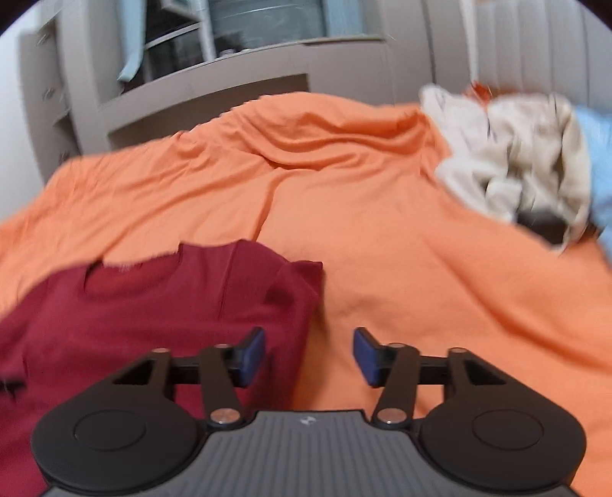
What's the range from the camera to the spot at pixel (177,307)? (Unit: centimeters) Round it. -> Relative to the camera, the spot at pixel (177,307) sits at a depth of 25 cm.
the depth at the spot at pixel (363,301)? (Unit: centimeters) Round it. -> The distance from the camera to the spot at pixel (363,301) is 21 cm.
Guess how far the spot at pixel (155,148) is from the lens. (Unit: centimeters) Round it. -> The depth of the spot at pixel (155,148) is 78 cm.
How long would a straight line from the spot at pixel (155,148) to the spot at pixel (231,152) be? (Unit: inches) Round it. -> The estimated distance from the spot at pixel (231,152) to the spot at pixel (155,148) is 14 in.
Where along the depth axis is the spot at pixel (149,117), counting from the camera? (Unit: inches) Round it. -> The estimated depth of the spot at pixel (149,117) from the camera is 58 in.
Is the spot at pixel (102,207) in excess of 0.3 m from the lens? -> yes
